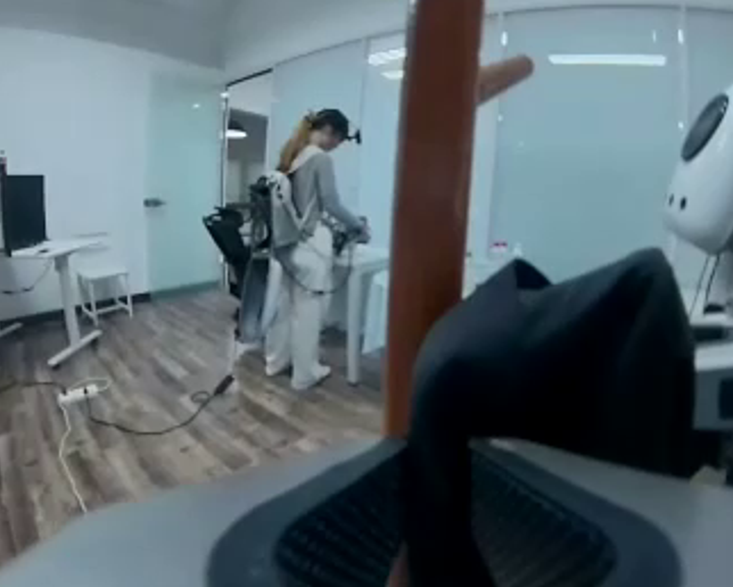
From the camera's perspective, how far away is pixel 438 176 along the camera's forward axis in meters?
0.133

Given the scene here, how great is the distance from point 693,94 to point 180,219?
457.6 centimetres

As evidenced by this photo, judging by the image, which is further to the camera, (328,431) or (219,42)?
(219,42)

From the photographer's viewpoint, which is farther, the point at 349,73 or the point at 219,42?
the point at 219,42

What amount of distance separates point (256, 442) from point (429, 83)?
182.3 cm

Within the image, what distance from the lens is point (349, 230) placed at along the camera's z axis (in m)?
1.825

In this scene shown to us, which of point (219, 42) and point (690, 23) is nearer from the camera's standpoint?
point (690, 23)

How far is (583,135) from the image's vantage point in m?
1.633

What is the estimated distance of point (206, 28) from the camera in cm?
327.3

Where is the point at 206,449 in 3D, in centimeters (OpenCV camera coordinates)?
(-79.4, 74.9, 158.1)

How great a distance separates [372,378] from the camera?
2.222 m

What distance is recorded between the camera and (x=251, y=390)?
6.911ft

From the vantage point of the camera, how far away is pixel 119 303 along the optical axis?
3240 millimetres

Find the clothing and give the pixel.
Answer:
(563, 362)

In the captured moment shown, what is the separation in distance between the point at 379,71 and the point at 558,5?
1.384 m

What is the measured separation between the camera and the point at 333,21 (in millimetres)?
2542

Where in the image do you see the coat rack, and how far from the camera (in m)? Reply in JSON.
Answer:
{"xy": [440, 46], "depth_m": 0.118}

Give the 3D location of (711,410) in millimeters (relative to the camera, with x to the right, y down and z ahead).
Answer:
(153, 58, 104)

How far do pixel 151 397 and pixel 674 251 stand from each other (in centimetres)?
319.5
